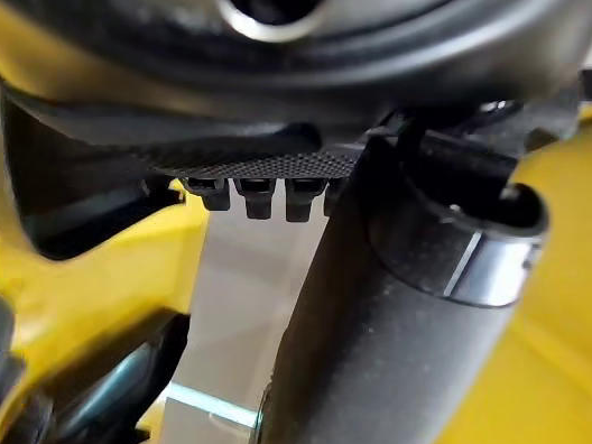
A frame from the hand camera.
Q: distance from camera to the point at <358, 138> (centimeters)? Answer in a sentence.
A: From where the picture was taken, the point at <358, 138> is about 7.0cm away.
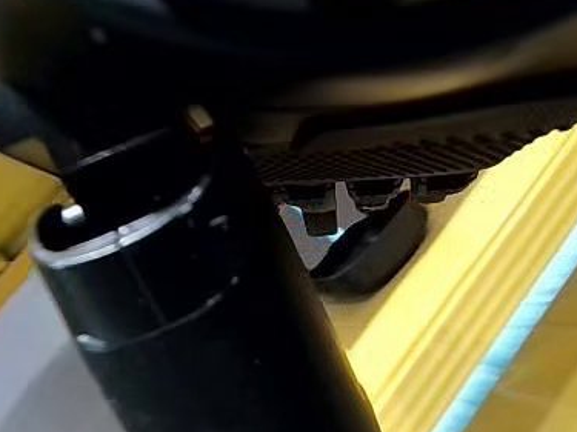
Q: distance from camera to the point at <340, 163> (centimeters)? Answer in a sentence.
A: From where the picture was taken, the point at <340, 163> is about 7.7cm away.
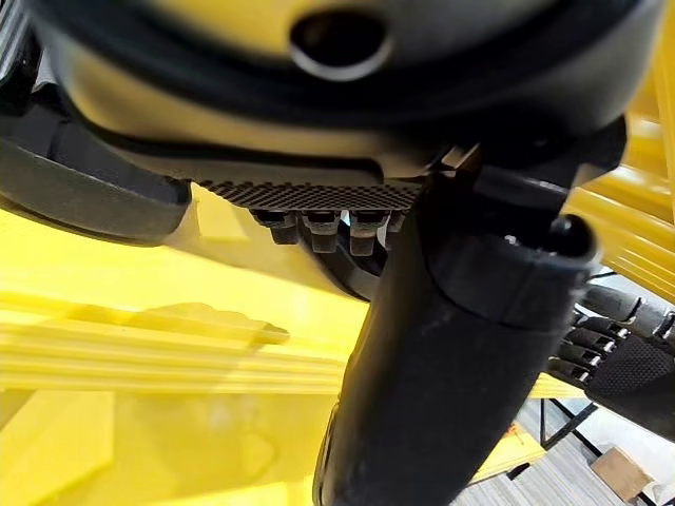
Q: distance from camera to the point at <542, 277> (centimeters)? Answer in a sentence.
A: From where the picture was taken, the point at <542, 277> is about 5.6cm away.
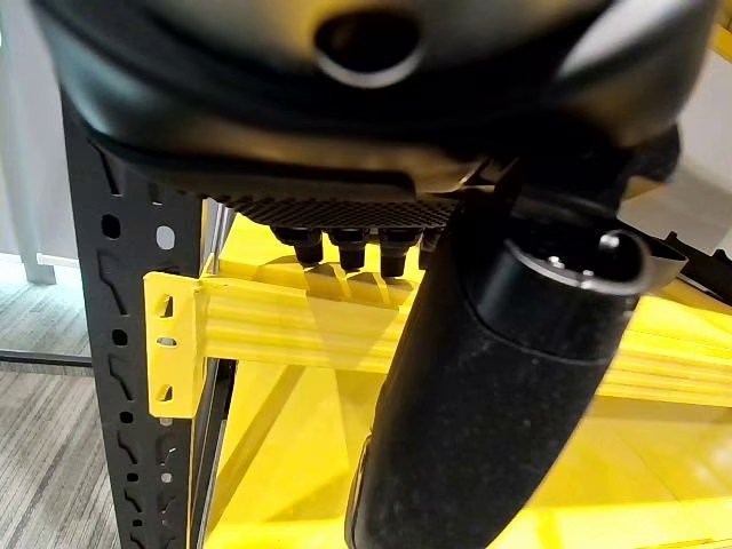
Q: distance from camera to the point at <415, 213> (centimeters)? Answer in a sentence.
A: From where the picture was taken, the point at <415, 213> is about 7.8cm away.
